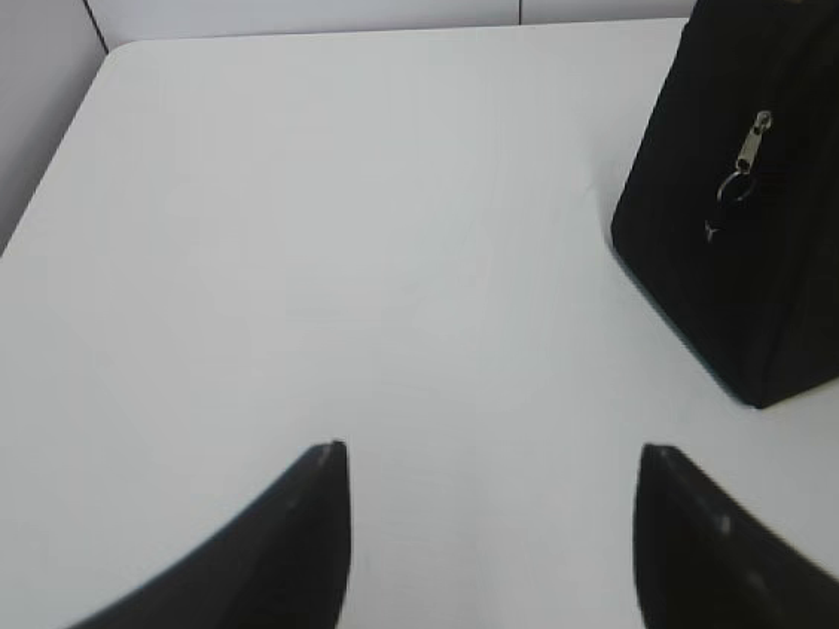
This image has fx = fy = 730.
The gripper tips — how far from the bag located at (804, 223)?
~27.9 centimeters
